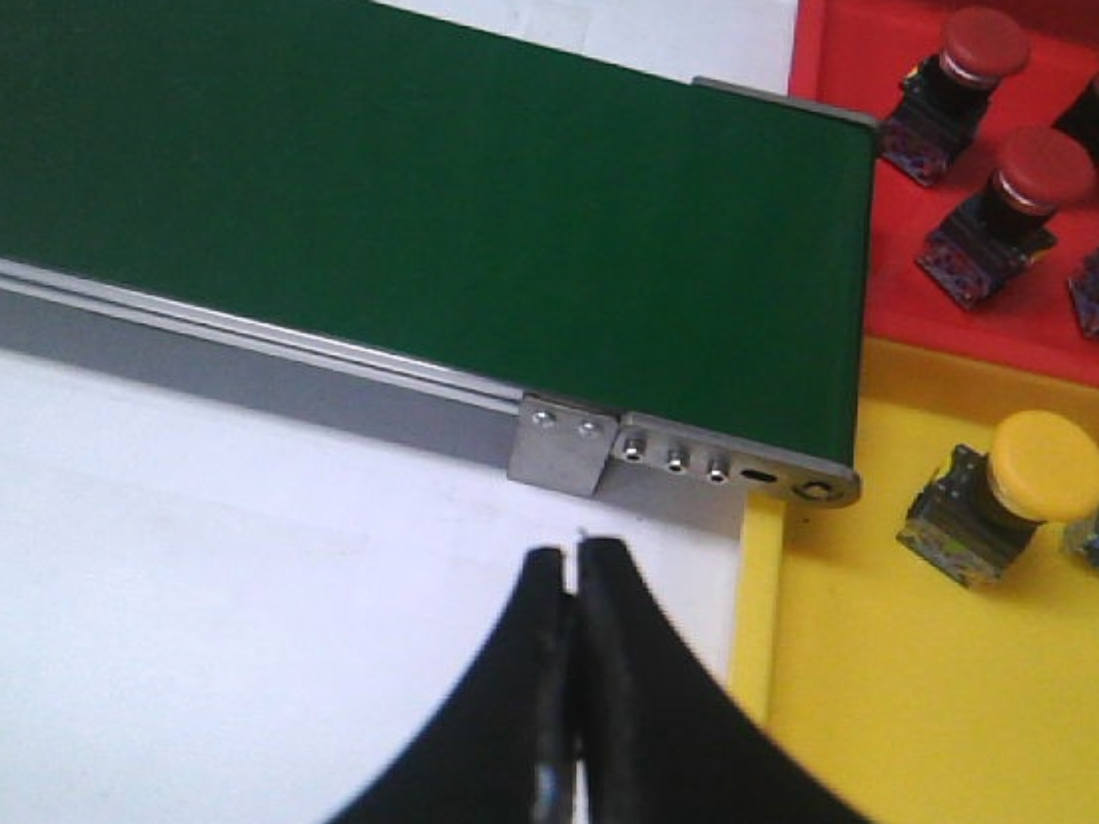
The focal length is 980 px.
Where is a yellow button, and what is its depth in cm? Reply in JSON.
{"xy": [1048, 475], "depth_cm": 31.6}
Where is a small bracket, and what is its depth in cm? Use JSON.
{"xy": [561, 449], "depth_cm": 34.3}
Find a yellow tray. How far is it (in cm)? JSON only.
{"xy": [1026, 715], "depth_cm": 35.3}
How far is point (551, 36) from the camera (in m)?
0.487
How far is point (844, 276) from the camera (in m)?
0.355
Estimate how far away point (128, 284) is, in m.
0.319
